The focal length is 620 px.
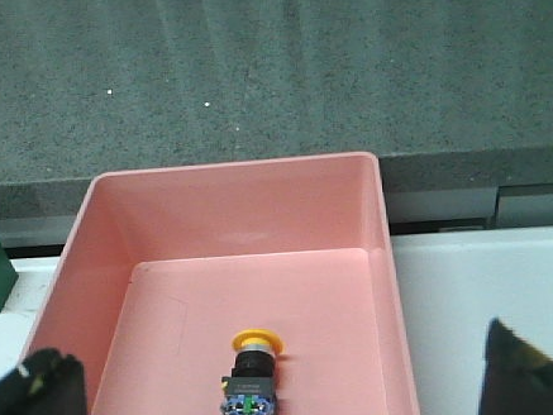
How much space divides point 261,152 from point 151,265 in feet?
0.49

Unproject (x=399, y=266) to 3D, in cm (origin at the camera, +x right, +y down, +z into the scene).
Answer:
(10.8, 5.2, 54.8)

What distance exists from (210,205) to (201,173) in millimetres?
33

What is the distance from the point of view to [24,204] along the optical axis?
56.4 cm

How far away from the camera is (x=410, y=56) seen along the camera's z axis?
2.133 ft

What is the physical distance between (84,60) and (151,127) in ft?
0.64

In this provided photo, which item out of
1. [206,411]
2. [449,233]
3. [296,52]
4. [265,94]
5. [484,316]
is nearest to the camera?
[206,411]

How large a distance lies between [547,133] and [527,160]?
1.12 inches

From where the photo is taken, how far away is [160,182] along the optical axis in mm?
524

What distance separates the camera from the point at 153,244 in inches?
22.40

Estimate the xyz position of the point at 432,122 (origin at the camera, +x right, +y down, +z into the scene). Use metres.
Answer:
(0.136, -0.075, 0.550)

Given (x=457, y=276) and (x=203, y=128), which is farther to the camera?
(x=203, y=128)

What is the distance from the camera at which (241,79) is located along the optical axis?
2.148ft

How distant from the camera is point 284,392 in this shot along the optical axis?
0.46 meters

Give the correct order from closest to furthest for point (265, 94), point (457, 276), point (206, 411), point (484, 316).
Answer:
point (206, 411)
point (484, 316)
point (457, 276)
point (265, 94)

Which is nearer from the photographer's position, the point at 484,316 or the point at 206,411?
the point at 206,411

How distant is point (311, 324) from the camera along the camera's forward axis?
0.51m

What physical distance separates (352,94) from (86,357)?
33.8 cm

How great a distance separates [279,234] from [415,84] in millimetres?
200

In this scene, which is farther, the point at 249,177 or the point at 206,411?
the point at 249,177

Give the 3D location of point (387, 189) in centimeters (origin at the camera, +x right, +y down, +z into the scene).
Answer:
(9.7, -1.6, 54.5)

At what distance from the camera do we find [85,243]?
1.591ft

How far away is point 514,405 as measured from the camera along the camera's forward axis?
101 millimetres
